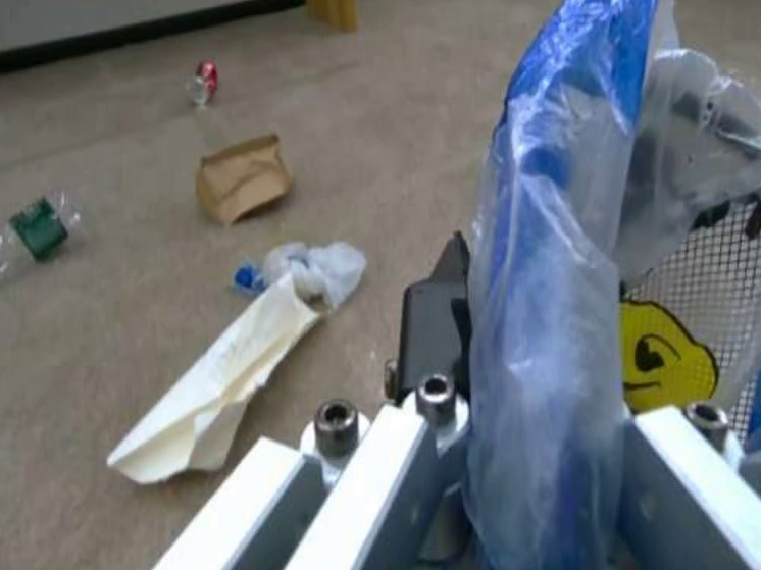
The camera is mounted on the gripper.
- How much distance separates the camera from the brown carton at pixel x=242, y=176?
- about 84.5 centimeters
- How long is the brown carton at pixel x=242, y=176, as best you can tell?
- about 15.6 centimeters
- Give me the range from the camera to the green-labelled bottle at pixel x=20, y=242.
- about 77.5 centimeters
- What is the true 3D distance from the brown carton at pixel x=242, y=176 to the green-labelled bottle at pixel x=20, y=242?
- about 34.4 centimeters
